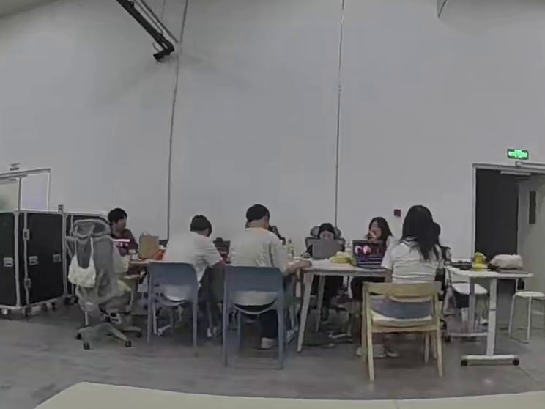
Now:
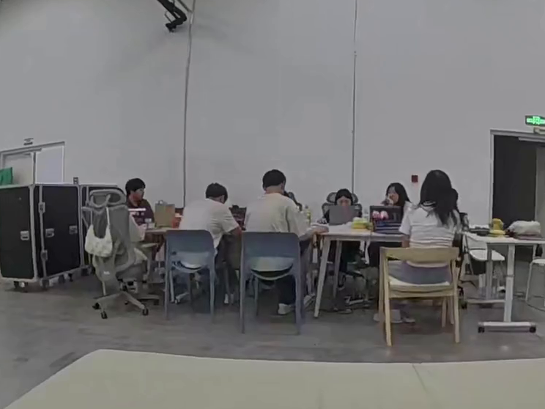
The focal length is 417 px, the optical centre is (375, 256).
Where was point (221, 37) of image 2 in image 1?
[208, 68]
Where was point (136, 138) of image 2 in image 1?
[121, 167]
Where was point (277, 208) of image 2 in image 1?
[260, 242]
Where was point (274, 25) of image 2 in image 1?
[260, 58]
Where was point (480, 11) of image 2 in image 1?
[463, 46]
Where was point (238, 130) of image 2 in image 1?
[223, 163]
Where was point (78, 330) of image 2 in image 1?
[61, 361]
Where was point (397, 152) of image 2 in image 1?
[380, 187]
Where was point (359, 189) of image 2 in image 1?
[342, 223]
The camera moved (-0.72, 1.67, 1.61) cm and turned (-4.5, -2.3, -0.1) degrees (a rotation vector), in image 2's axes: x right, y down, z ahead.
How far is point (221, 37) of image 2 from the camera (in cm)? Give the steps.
Same point in image 1: (208, 68)
Lens distortion: too large to triangulate
Estimated depth ≈ 558.6 cm
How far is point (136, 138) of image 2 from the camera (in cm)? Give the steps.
Same point in image 1: (121, 167)
Lens distortion: too large to triangulate
Estimated depth ≈ 572.7 cm
